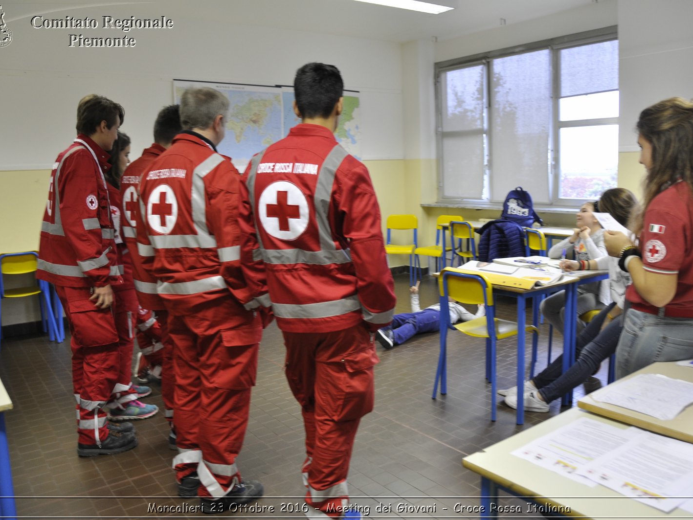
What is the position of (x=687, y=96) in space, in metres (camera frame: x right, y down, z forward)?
(3.14, -1.51, 5.16)

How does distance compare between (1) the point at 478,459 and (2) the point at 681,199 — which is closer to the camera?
(1) the point at 478,459

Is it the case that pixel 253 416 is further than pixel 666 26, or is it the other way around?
pixel 666 26

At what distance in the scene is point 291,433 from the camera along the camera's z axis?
329cm

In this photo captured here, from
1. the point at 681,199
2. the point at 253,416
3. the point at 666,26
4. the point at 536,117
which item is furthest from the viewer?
the point at 536,117

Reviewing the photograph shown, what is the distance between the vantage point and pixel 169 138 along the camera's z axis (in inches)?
124

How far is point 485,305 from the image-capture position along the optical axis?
327 cm

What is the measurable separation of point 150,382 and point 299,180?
2857 millimetres

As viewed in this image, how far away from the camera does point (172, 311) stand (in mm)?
2440

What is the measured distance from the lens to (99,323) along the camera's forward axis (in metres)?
2.94

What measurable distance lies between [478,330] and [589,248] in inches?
34.4

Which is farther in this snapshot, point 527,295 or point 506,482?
point 527,295

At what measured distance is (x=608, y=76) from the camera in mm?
6239

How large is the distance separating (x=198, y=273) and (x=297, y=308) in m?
0.56

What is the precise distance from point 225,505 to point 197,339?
2.47 feet

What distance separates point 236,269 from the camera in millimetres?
2290

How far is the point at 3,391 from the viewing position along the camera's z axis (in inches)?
70.1

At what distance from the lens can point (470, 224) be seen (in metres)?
6.81

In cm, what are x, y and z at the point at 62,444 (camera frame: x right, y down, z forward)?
(-162, 105, 328)

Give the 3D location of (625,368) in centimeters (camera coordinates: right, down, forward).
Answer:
(108, 42, 217)

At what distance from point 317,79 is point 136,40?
4953 millimetres

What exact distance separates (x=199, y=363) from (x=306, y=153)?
106 cm

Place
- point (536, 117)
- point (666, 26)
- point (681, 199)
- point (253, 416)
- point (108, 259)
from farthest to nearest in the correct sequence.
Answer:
1. point (536, 117)
2. point (666, 26)
3. point (253, 416)
4. point (108, 259)
5. point (681, 199)
